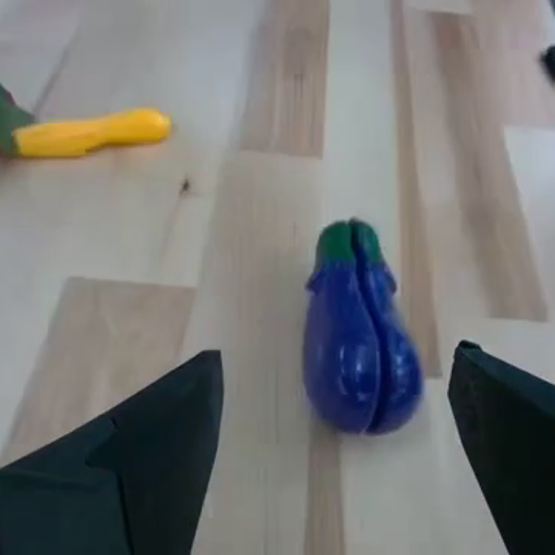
Compute the lateral displacement of the eggplant at (x=361, y=346) from the center of the fingertips.
=> 1.0 centimetres to the right.
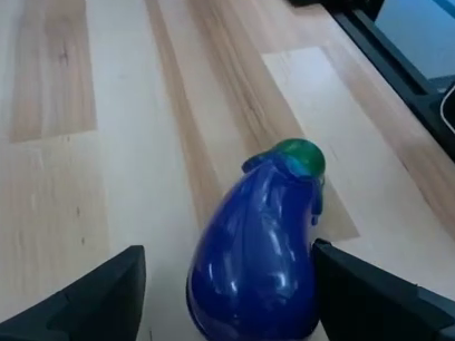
Compute the lateral displacement of the eggplant from the center of the fingertips.
=> 0.7 centimetres to the right.
